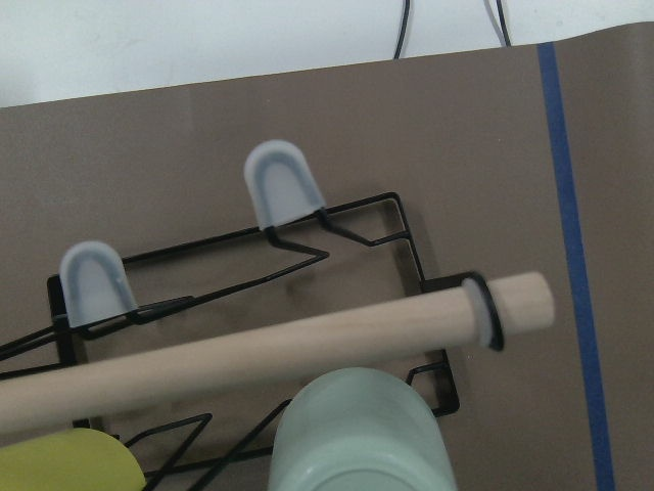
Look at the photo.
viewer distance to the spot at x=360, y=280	296 mm
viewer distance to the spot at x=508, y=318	110 mm
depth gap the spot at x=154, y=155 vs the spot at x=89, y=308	175 mm
